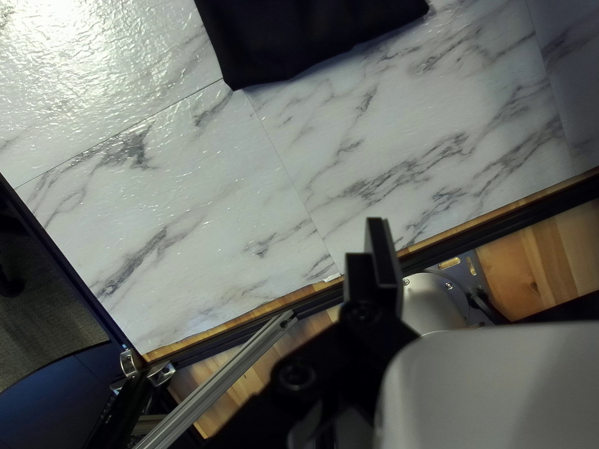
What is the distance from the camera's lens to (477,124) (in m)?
0.487

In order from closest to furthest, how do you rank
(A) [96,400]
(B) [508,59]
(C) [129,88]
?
(B) [508,59] → (C) [129,88] → (A) [96,400]

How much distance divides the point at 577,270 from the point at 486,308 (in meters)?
0.127

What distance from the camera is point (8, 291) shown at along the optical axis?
1593mm

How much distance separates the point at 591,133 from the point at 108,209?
576 millimetres

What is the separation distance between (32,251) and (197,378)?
1.237 m

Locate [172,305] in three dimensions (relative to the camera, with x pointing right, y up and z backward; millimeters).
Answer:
(-168, -109, -596)

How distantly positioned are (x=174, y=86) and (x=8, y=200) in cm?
25.8

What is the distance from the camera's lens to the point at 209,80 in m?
0.489

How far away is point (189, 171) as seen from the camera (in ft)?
1.731

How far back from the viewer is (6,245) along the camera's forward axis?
5.211ft

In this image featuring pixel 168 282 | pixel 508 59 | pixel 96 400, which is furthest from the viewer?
pixel 96 400

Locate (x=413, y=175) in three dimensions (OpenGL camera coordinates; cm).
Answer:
(13.5, 5.8, -51.3)

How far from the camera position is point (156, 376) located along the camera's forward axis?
0.610m

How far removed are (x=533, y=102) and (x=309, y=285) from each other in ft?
1.125

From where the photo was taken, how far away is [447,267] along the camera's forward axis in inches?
21.78

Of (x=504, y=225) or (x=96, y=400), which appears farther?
(x=96, y=400)

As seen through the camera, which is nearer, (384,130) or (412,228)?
(384,130)

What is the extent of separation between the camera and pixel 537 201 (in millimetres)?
515

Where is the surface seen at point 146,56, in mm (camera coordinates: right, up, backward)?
(-165, 182, -485)

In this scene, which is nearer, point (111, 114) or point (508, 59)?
point (508, 59)

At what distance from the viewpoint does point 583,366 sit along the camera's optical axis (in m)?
0.069

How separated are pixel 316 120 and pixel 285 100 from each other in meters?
0.041
